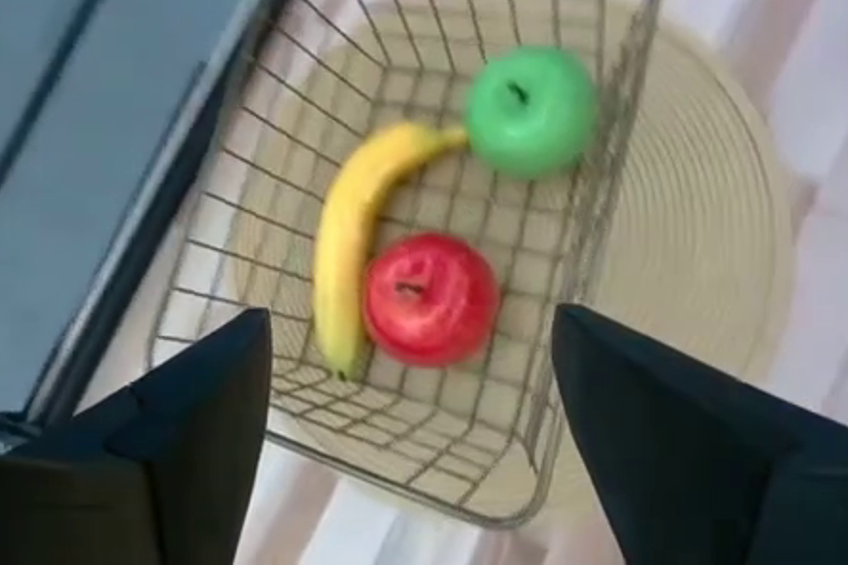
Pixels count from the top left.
For the red apple at pixel 430,281 and the banana at pixel 400,147, the object closer to the fingertips of the gripper is the red apple.
Horizontal move in the image needed to bring the green apple at pixel 531,98 to the basket at pixel 382,37: left.
The vertical direction in the picture that takes the banana at pixel 400,147 to the basket at pixel 382,37 is up.
Vertical direction in the photo, the red apple at pixel 430,281 to the green apple at pixel 531,98: up.
